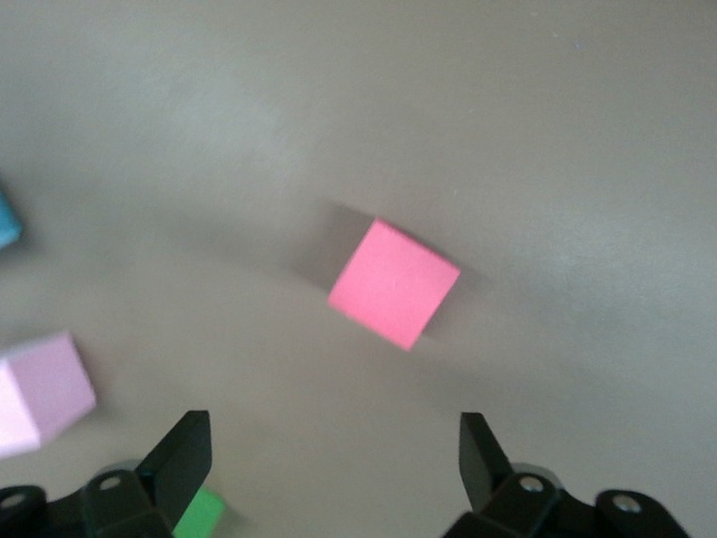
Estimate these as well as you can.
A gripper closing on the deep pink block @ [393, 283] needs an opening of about 6.0 centimetres.
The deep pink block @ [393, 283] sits 26.2 centimetres from the camera.
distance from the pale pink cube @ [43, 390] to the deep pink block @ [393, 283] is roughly 25.9 centimetres
